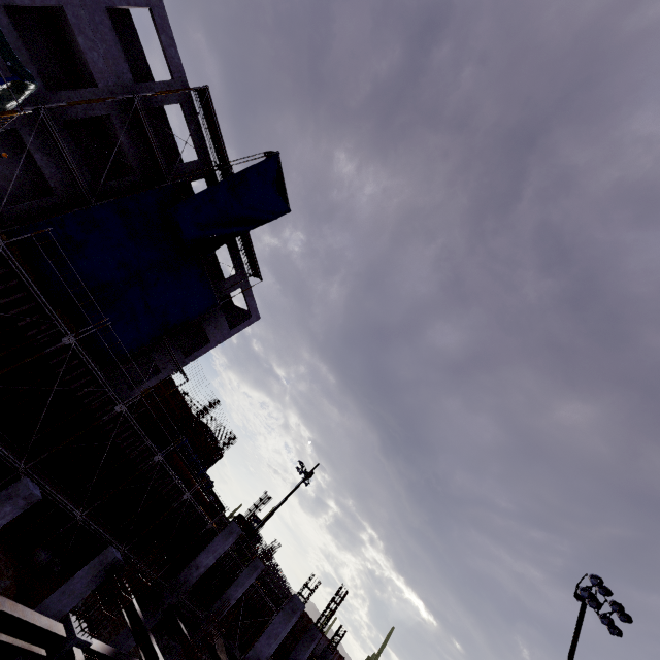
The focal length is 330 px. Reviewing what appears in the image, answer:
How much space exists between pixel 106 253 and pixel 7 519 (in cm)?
1227

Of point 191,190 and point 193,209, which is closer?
point 193,209

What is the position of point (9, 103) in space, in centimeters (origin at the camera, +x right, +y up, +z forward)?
(-603, 426, 621)

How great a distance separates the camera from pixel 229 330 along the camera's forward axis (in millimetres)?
26375

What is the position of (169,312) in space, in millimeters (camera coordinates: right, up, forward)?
(-9962, 1057, 20500)

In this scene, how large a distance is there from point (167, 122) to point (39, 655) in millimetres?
26185

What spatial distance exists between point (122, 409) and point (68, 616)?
955 cm

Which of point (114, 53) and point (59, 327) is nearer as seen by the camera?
point (59, 327)

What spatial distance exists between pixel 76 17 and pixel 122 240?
971 centimetres

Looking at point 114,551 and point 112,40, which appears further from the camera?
point 112,40

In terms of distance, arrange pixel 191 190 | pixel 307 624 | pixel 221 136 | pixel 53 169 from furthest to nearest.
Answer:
pixel 307 624, pixel 191 190, pixel 221 136, pixel 53 169

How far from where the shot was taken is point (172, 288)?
2014 cm

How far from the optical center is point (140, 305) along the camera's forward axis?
1909cm

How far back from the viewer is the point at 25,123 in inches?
579

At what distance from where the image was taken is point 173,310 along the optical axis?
67.8 ft

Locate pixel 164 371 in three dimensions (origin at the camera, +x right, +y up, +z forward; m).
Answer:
(-11.73, -2.96, 23.39)

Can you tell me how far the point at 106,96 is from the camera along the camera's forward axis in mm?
16422

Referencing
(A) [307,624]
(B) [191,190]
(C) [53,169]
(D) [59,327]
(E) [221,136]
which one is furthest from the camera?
(A) [307,624]

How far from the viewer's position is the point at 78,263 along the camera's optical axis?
642 inches

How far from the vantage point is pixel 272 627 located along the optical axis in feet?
46.6

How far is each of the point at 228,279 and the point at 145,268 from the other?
22.2 feet

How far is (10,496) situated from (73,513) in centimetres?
719

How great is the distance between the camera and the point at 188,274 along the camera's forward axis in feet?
67.6
